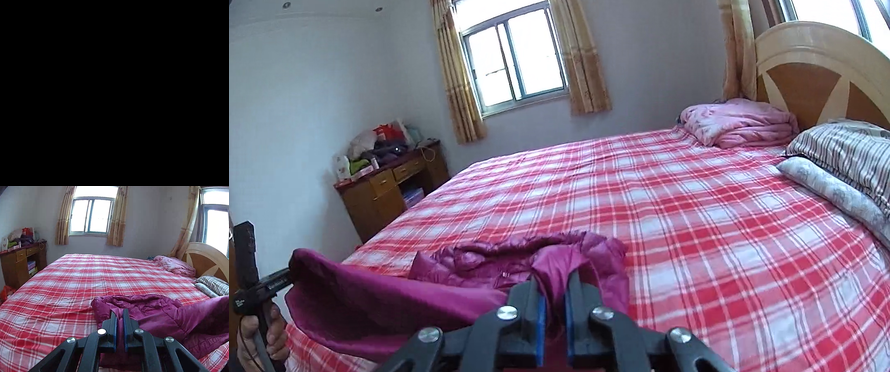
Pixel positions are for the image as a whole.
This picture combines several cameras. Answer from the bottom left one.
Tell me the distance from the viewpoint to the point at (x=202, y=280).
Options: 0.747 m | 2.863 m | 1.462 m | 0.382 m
0.747 m
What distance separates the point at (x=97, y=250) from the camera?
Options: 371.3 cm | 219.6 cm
219.6 cm
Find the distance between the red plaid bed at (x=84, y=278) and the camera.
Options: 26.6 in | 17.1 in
26.6 in
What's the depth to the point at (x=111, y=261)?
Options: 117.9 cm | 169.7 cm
117.9 cm
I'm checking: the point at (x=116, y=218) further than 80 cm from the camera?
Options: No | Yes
Yes
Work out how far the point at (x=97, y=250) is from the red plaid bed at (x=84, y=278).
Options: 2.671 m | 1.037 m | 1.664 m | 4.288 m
1.664 m
